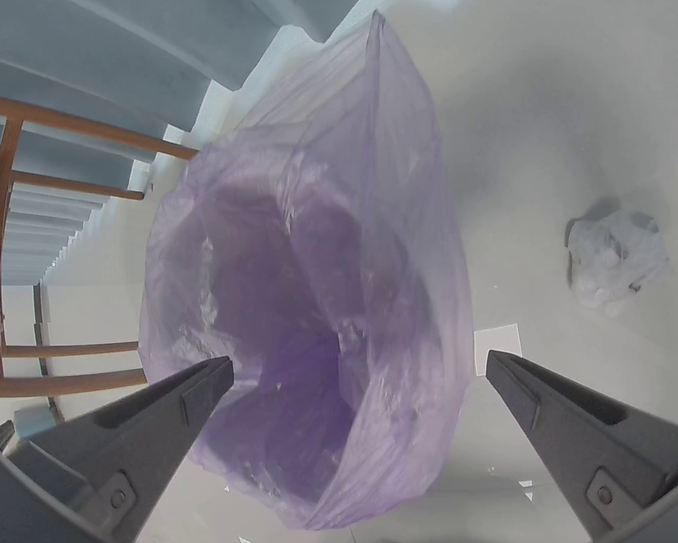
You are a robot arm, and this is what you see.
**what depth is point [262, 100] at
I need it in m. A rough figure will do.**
0.44 m

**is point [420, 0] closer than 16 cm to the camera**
no

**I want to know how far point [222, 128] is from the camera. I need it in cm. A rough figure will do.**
51 cm

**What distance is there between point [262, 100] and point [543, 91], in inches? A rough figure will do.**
18 in

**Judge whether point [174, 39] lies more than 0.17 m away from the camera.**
yes

